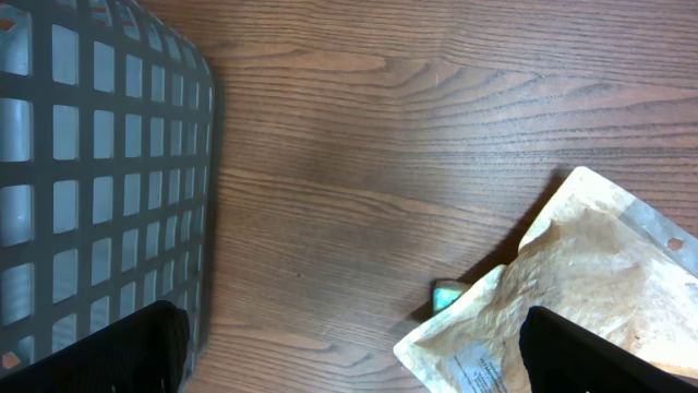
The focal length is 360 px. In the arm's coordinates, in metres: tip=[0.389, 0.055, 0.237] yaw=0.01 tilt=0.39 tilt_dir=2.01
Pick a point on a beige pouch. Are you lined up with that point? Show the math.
Beige pouch: at (597, 269)
Going straight down, the gripper lands at: (393, 208)
Gap right in the image ≈ 0.141 m
Gap up in the image ≈ -0.026 m
Image right, in the arm's axes = (cos(yaw), sin(yaw)) = (cos(0.01), sin(0.01)) = (1.000, 0.010)
Image up, in the arm's axes = (-sin(yaw), cos(yaw)) = (-0.010, 1.000)
Move = gap right × image right + gap up × image up = 0.141 × (1.000, 0.010) + (-0.026) × (-0.010, 1.000) = (0.141, -0.025) m
Goal = tip + move = (0.389, 0.055) + (0.141, -0.025) = (0.530, 0.030) m
Length of the move = √(0.141² + (-0.025)²) = 0.143 m
Lined up (within 0.02 m)? 0.143 ≥ 0.02, so no
